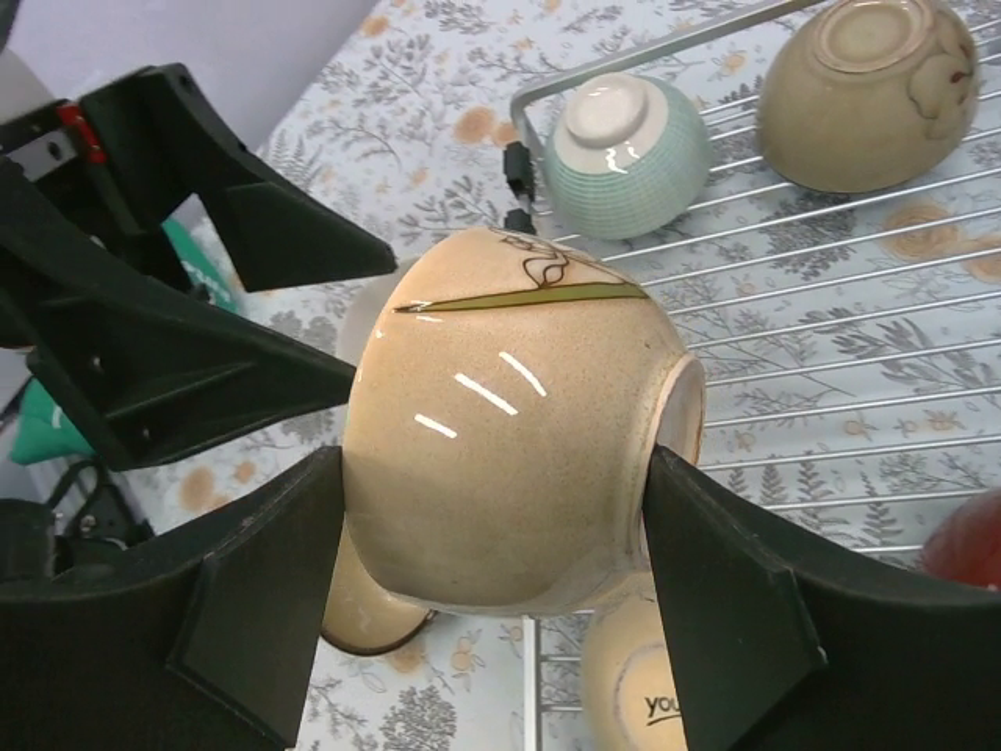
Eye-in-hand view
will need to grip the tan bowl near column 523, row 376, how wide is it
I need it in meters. 0.07 m
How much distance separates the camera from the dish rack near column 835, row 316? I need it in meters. 0.37 m
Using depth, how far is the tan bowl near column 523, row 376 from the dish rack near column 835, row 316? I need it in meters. 0.31 m
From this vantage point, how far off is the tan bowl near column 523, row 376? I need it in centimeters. 13 cm
